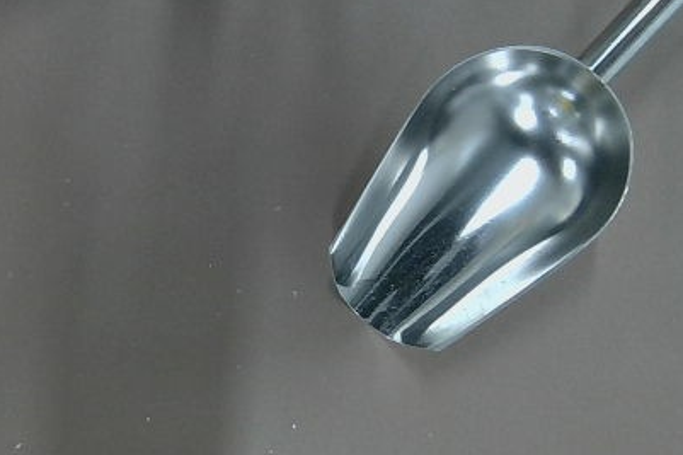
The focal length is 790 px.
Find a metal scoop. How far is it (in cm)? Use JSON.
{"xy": [501, 178], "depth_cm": 35.9}
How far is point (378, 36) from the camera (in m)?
0.390
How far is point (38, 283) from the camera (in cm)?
38.8
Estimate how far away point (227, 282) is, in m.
0.385
